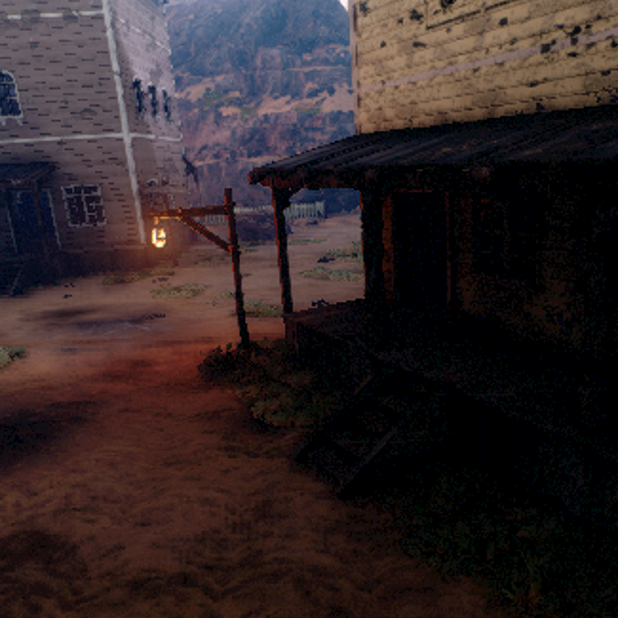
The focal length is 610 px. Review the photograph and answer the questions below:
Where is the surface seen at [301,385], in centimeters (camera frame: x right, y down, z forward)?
(-9, 136, 1069)

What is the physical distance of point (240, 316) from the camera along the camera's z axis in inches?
504

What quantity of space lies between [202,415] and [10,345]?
7457mm

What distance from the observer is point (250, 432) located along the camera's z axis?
360 inches

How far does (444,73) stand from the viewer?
9.57 m

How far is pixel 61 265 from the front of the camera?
23.8m

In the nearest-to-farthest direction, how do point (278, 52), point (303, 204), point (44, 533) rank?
1. point (44, 533)
2. point (303, 204)
3. point (278, 52)

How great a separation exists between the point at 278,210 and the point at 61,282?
1429 cm

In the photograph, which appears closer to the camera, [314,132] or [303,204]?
[303,204]

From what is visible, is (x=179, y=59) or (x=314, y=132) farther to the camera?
(x=179, y=59)

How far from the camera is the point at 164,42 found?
1151 inches

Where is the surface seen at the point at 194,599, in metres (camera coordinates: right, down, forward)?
(-1.04, 2.72, 5.61)

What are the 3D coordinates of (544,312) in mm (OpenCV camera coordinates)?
(3410, 69, 8490)

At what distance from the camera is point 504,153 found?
6.08 metres

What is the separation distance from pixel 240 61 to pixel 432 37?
54156 millimetres

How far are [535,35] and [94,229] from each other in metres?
19.6

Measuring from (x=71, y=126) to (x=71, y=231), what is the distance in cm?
378

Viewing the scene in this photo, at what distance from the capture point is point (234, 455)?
844 centimetres

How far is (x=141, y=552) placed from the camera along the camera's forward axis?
21.1 feet

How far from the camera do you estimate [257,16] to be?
6251 centimetres

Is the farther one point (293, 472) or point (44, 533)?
point (293, 472)

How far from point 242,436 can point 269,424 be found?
1.69ft

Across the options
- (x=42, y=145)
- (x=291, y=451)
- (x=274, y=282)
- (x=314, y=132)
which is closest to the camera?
(x=291, y=451)
